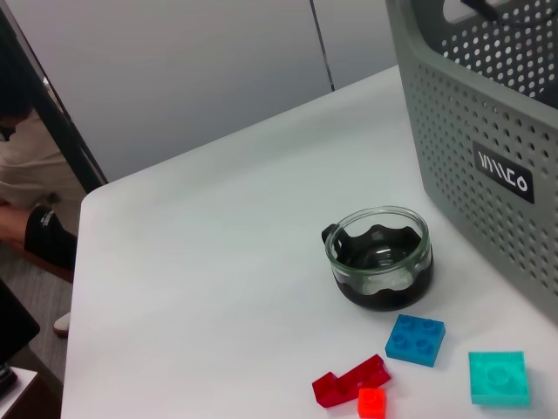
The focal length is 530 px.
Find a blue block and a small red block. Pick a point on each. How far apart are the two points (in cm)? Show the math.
Blue block: pixel (415, 340), depth ≈ 35.2 cm
Small red block: pixel (370, 397), depth ≈ 33.0 cm
Offset in the image plane ≈ 4.5 cm
Depth offset = 35.2 - 33.0 = 2.2 cm
Total distance = √(offset in the image plane² + depth offset²) = √(4.5² + 2.2²) = 5.0 cm
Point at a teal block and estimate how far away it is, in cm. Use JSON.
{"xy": [499, 373], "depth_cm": 31.6}
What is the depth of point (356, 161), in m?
0.567
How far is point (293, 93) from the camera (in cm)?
82.9
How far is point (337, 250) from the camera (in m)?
0.407
